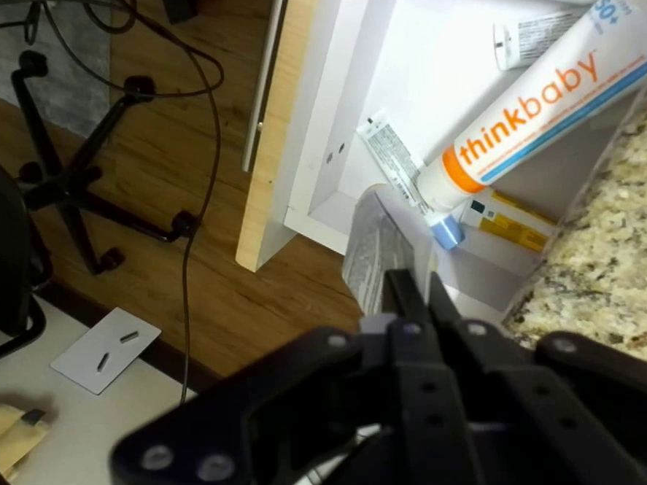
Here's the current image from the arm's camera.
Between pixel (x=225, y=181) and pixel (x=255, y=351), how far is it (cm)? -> Approximately 55 centimeters.
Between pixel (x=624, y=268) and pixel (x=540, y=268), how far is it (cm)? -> Approximately 4 centimeters.
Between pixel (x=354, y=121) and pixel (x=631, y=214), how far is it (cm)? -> Approximately 21 centimeters.
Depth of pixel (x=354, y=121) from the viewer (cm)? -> Approximately 39 centimeters.
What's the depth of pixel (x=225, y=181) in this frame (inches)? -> Approximately 56 inches.
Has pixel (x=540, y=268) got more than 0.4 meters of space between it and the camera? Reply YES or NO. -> NO.
